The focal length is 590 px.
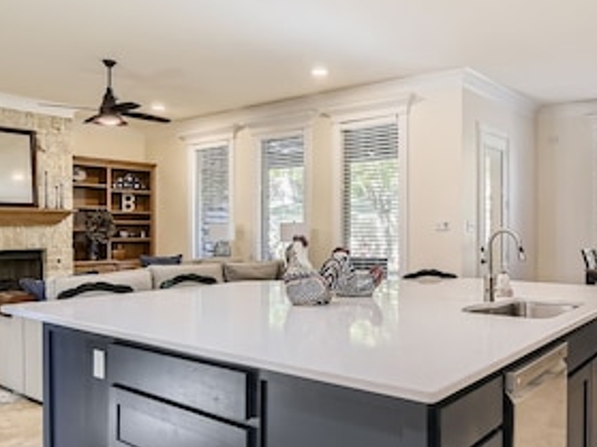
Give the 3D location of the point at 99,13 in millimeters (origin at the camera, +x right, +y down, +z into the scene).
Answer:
(-1464, -1588, 4722)

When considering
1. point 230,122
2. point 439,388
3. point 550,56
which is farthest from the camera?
point 230,122

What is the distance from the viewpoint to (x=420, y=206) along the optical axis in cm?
632

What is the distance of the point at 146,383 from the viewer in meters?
2.22

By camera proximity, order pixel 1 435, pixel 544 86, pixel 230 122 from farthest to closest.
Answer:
pixel 230 122
pixel 544 86
pixel 1 435

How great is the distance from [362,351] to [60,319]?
1.41 m

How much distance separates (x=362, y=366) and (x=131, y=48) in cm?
485

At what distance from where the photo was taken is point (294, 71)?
6.32 m

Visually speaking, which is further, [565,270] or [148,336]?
[565,270]

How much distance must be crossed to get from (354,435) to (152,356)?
906 millimetres

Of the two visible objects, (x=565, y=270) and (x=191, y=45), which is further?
(x=565, y=270)

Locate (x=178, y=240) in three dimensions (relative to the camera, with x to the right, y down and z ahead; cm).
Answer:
(-179, 27, 949)

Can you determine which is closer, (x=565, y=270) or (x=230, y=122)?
(x=565, y=270)

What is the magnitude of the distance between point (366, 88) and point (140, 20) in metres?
2.81

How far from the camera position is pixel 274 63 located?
601 centimetres

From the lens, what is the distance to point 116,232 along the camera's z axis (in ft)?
31.9

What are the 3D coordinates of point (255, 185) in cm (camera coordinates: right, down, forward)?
(-52, -52, 821)

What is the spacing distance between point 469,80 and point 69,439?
5026 millimetres

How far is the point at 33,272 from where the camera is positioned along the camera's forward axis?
8.23m

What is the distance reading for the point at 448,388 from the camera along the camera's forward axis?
53.4 inches

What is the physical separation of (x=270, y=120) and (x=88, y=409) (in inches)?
231

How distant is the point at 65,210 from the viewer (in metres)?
8.27

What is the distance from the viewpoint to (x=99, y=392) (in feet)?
8.16
